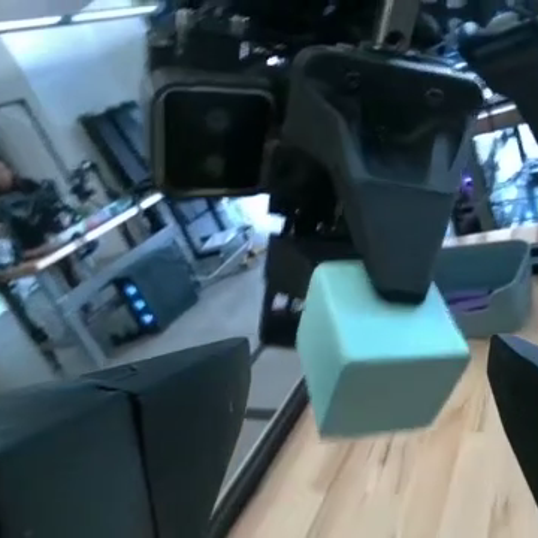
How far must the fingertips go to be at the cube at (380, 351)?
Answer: 0.3 cm
